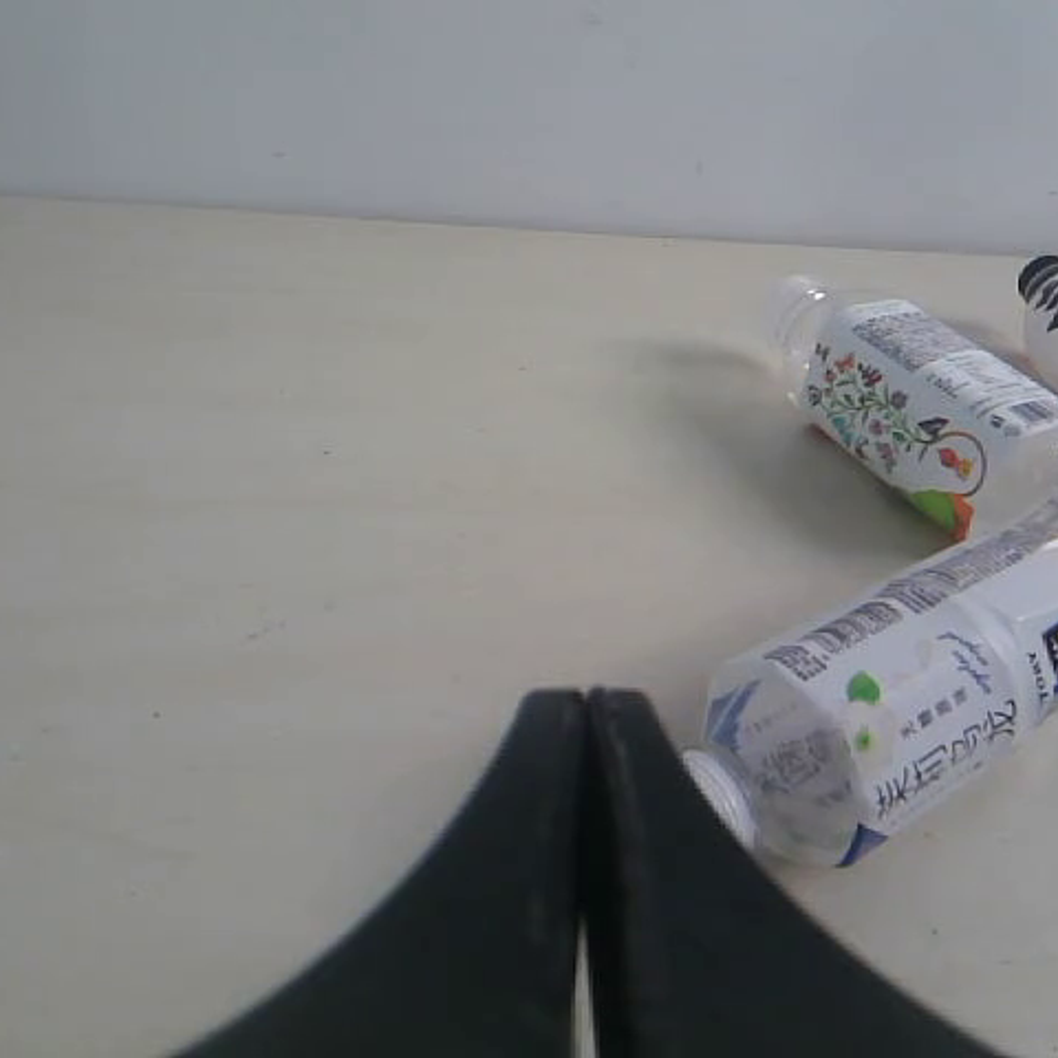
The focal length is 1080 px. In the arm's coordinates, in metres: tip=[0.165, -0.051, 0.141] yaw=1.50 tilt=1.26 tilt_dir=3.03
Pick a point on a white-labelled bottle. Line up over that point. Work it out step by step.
White-labelled bottle: at (944, 675)
Going straight down, the gripper lands: below the picture
Offset right in the picture: about 0.117 m
Offset up in the picture: about 0.133 m
Picture right, in the arm's axes = (cos(yaw), sin(yaw)) = (cos(1.50), sin(1.50)) = (0.071, 0.997)
Picture up, in the arm's axes = (-sin(yaw), cos(yaw)) = (-0.997, 0.071)
Move = offset right * picture right + offset up * picture up = 0.117 * (0.071, 0.997) + 0.133 * (-0.997, 0.071) = (-0.124, 0.126) m
Goal = tip + move = (0.165, -0.051) + (-0.124, 0.126) = (0.041, 0.075) m
Length of the move = sqrt((-0.124)^2 + 0.126^2) = 0.177 m
Already lined up (within 0.02 m)? 0.177 >= 0.02, so no
